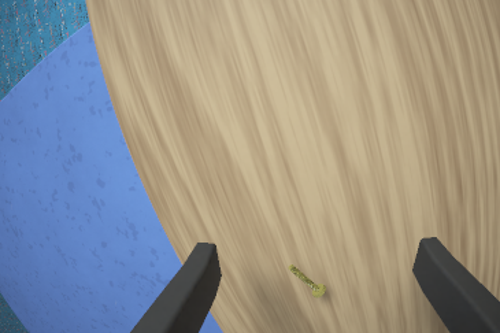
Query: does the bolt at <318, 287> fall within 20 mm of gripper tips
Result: nope
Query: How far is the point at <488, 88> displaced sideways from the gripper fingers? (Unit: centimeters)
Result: right: 9.3 cm
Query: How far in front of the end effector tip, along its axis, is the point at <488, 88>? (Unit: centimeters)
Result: 2.9 cm
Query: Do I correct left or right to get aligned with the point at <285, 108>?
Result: left
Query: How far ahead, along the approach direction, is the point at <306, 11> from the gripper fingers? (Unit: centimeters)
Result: 3.9 cm
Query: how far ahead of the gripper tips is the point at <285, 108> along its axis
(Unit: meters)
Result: 0.036 m
